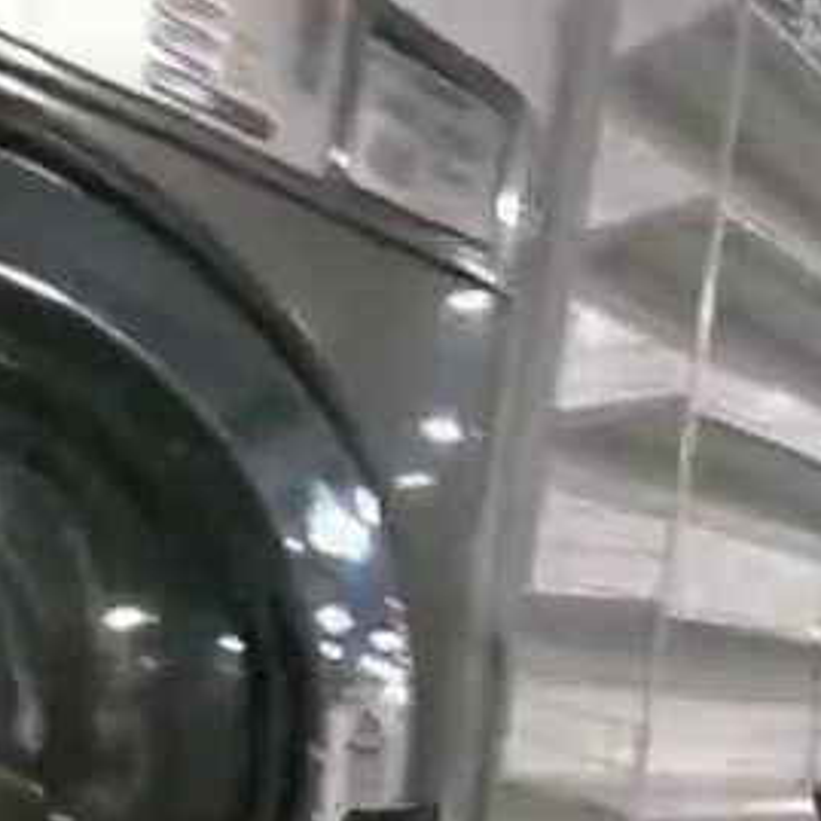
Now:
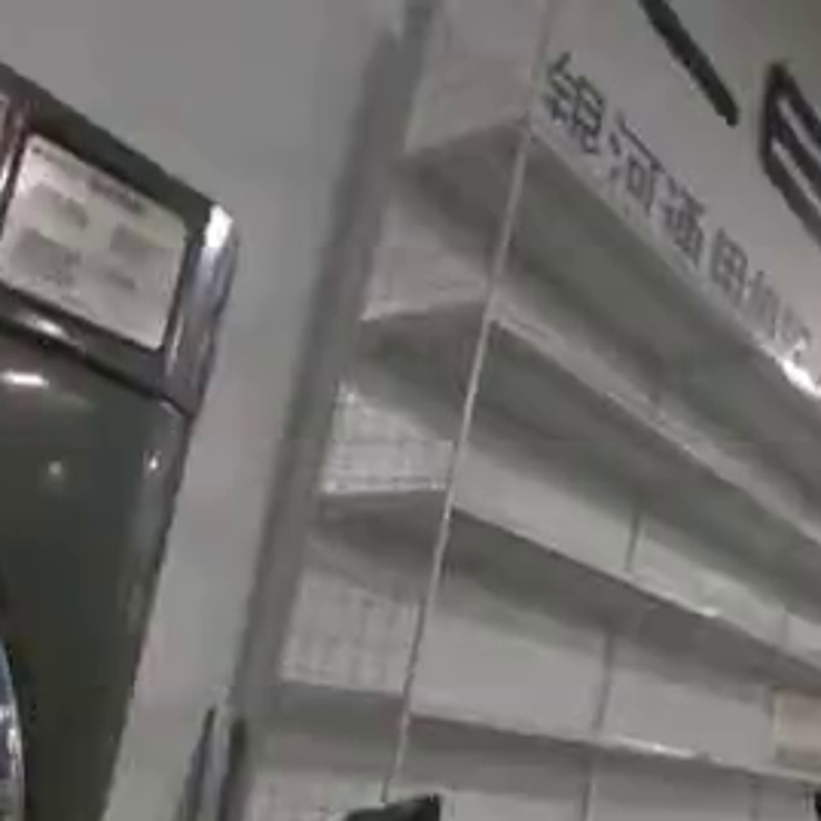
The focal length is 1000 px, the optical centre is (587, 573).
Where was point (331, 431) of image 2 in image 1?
[562, 345]
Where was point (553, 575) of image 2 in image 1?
[786, 475]
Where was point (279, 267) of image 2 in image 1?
hidden
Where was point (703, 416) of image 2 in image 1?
out of view
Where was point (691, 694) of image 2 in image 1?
out of view
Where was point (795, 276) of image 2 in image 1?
out of view
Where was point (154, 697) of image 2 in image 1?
hidden
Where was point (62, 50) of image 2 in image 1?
out of view
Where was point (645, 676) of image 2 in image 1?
out of view
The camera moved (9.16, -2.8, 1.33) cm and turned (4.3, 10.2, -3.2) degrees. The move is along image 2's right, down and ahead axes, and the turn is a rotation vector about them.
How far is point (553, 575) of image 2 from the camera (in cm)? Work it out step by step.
Match in image 1: (786, 475)
Lens distortion: small
Corrected for the turn = (786, 475) rotated by (-4.3, -10.2, 3.2) degrees = (608, 558)
Parallax in x = 608 - 553 = 55 px
Pixels from centre = 608 - 587 = 21 px
Depth = (focal length * move right - pixels from centre * move ahead) / parallax = (1000 * 9.16 - 21 * 1.33) / 55 = (9160 - 27.93) / 55 = 9132.07 / 55 = 166.0 cm
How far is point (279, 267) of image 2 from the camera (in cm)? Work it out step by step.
Match in image 1: hidden, so can't triangulate
Depth: about 143.3 cm
